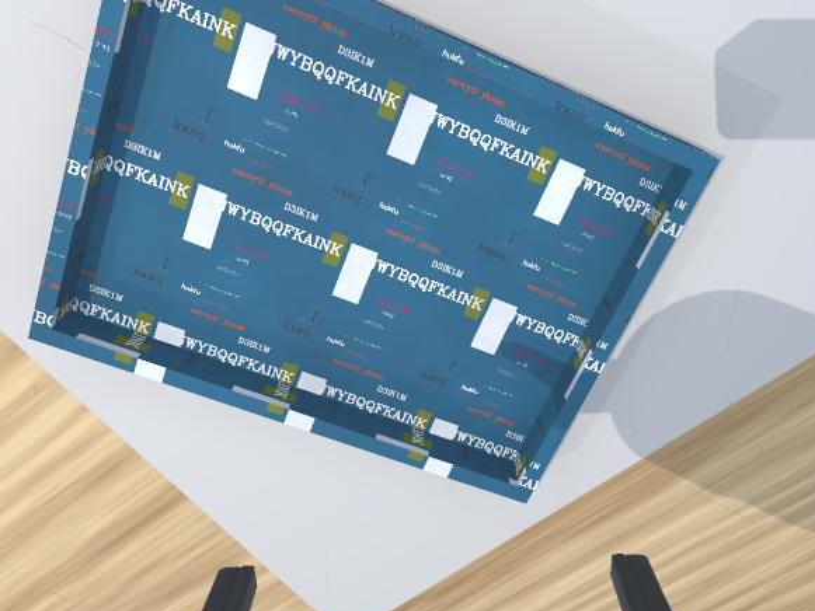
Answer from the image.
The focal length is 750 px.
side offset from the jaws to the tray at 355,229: 3.0 cm left
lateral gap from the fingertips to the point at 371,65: 2.1 cm left
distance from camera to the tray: 30.1 cm
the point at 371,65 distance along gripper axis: 17.9 cm
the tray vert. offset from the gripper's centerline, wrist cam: 1.7 cm up
